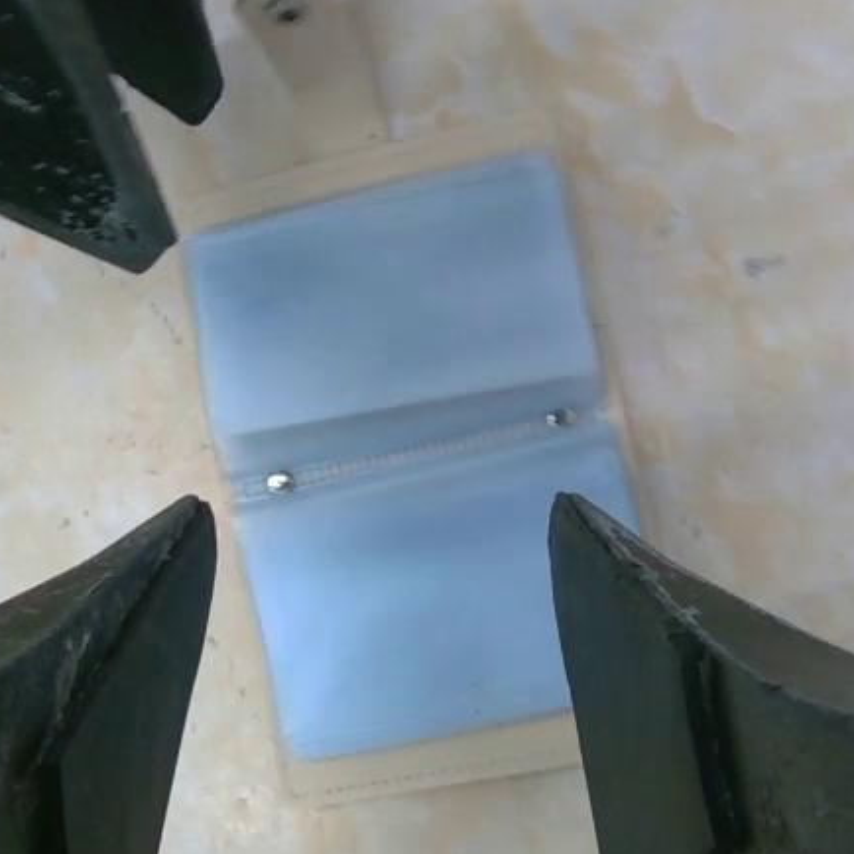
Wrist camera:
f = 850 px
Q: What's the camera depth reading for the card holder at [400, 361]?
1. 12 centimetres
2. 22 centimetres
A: 2
